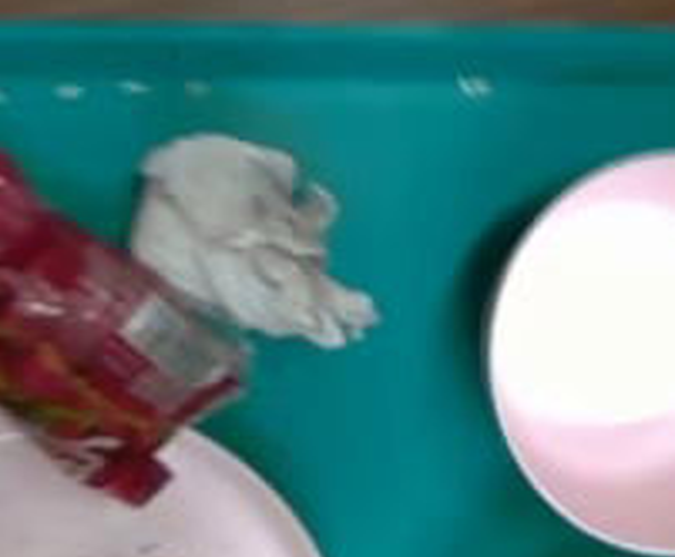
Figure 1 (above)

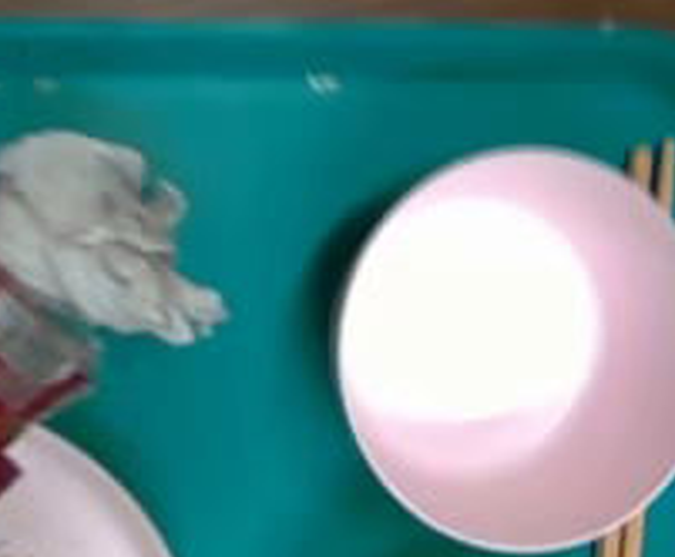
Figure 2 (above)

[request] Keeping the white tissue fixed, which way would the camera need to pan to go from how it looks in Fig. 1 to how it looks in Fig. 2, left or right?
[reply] right
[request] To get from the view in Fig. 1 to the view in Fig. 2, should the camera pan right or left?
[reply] right
